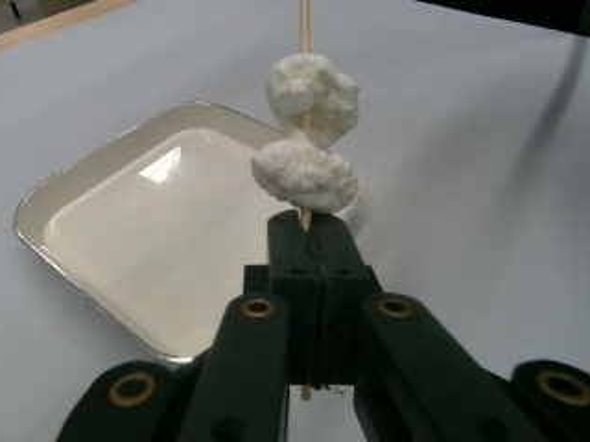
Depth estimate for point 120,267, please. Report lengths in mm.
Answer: 197 mm
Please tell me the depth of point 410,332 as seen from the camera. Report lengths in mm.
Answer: 67 mm
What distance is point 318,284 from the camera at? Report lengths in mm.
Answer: 83 mm
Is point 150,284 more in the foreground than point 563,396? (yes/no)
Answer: no
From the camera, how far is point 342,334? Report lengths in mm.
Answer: 81 mm
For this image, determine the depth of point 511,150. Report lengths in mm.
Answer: 286 mm
